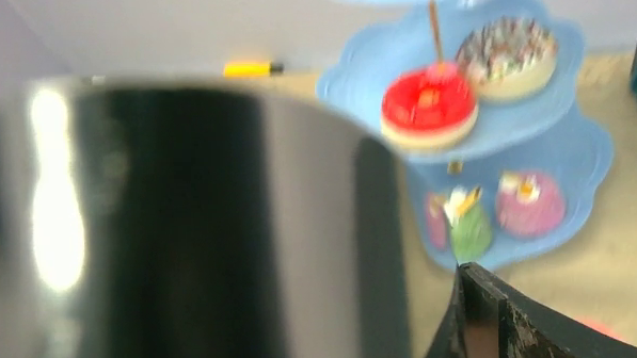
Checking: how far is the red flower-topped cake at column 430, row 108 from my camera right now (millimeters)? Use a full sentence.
The red flower-topped cake at column 430, row 108 has a depth from the camera of 315 millimeters.

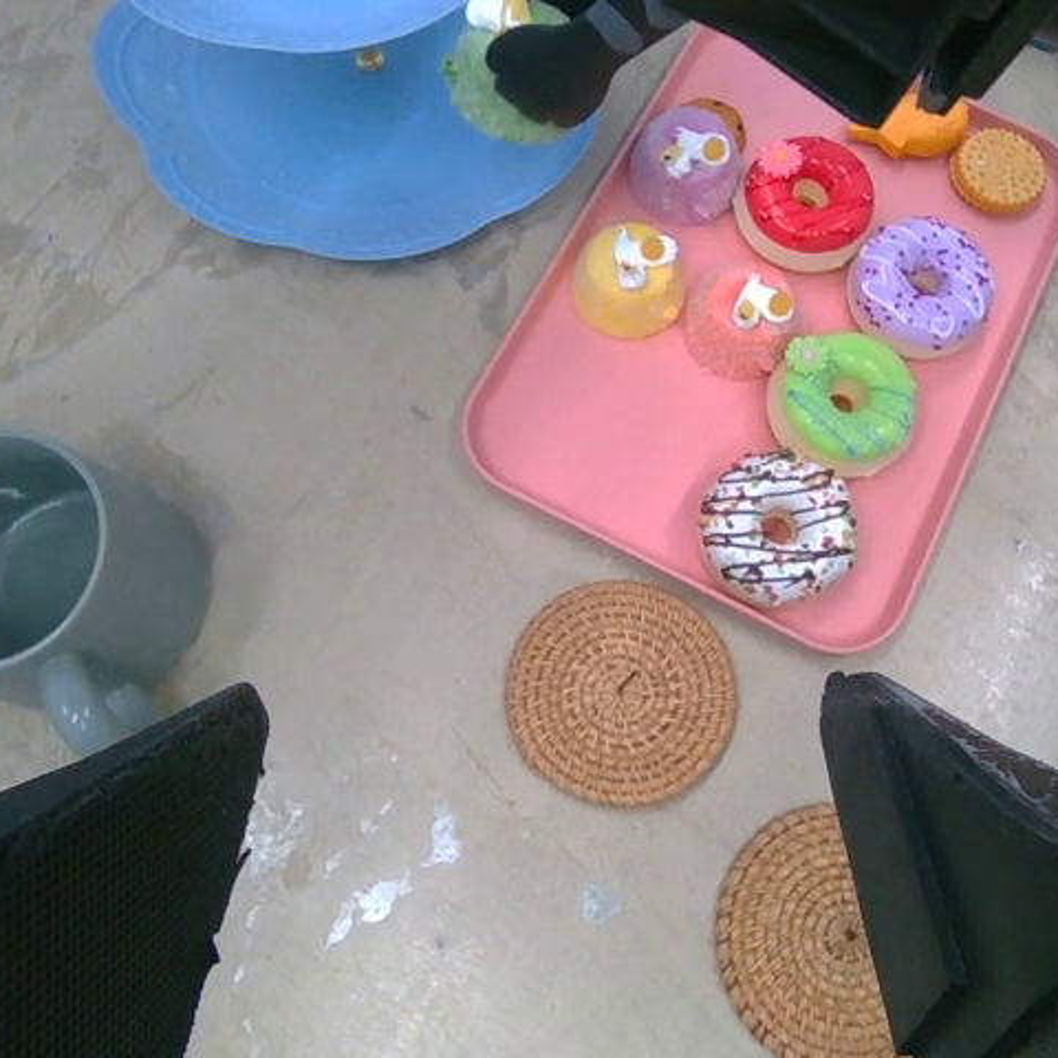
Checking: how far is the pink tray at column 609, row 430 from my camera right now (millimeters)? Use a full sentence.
The pink tray at column 609, row 430 has a depth from the camera of 447 millimeters.

